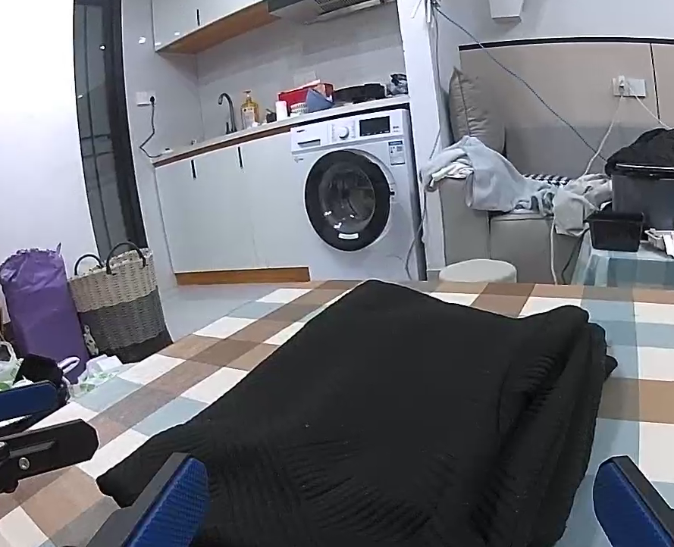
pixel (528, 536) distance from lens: 17.1 cm
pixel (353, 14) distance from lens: 288.0 cm
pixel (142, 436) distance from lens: 37.1 cm
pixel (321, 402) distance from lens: 32.6 cm
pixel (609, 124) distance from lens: 228.2 cm
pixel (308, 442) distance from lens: 27.7 cm
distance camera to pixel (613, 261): 104.8 cm
